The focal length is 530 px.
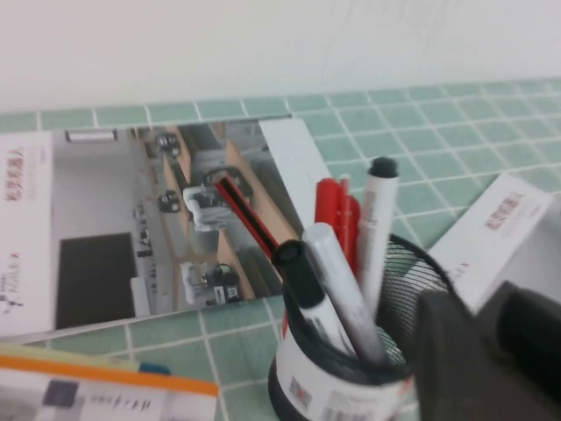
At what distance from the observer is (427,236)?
459 millimetres

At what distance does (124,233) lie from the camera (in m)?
0.414

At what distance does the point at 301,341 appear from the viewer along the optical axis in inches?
10.40

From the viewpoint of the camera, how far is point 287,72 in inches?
22.18

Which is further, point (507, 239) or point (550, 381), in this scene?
point (507, 239)

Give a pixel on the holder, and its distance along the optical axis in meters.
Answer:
(337, 396), 0.273 meters

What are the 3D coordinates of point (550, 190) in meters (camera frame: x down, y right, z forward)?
(-0.026, 0.272, 0.528)

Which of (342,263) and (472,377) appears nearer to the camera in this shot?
(472,377)

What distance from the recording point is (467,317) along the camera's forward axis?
0.318 ft

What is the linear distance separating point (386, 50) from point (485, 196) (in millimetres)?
195

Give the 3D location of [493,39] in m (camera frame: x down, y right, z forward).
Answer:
(-0.205, 0.250, 0.615)

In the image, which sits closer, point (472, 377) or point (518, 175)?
point (472, 377)

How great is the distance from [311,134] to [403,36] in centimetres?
15.0

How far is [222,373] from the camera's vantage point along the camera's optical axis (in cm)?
34.4

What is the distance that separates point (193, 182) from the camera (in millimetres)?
469

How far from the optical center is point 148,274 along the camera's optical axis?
1.274 ft

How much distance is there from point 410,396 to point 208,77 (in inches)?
14.08

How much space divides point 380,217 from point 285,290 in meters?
0.061
